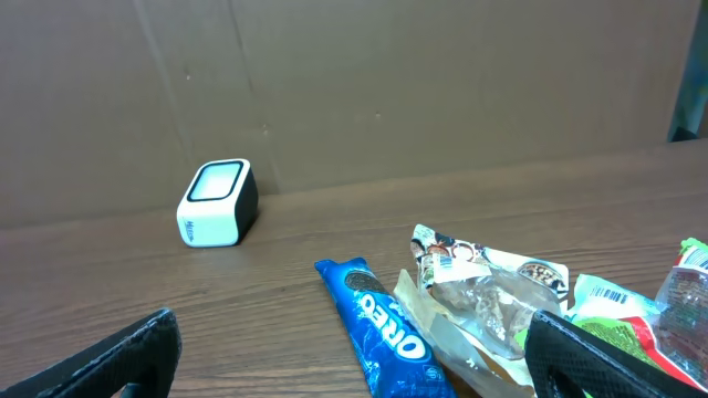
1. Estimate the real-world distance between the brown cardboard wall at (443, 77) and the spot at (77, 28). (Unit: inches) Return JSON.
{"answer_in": 22.4}
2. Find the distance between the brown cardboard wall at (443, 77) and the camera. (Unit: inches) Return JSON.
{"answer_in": 22.1}
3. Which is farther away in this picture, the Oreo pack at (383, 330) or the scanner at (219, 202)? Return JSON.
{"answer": "scanner"}
